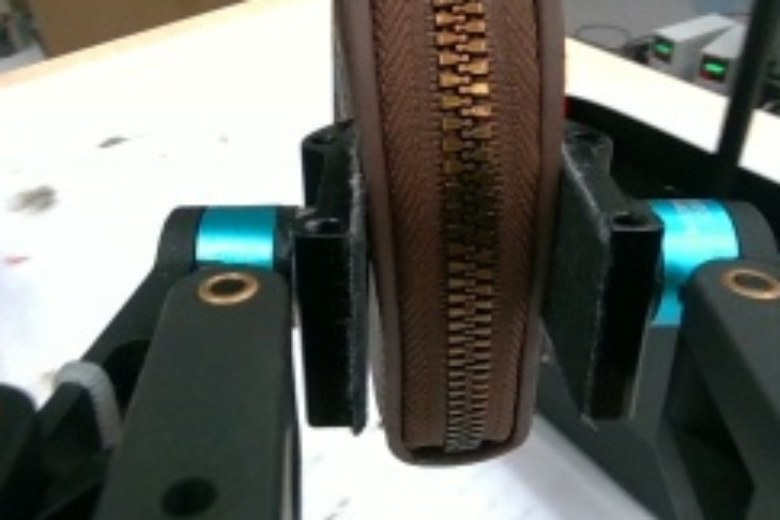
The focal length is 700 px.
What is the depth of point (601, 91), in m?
0.456
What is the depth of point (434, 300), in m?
0.097
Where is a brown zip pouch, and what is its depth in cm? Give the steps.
Location: (447, 20)
Endpoints: (362, 162), (560, 144)
Apparent span = sqrt((560 - 362)^2 + (162 - 144)^2) = 199 px
True span ≈ 2.6 cm
Distance from the camera = focal length * true span / apparent span = 700 * 2.6 / 199 = 9.1 cm
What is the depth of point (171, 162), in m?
0.418
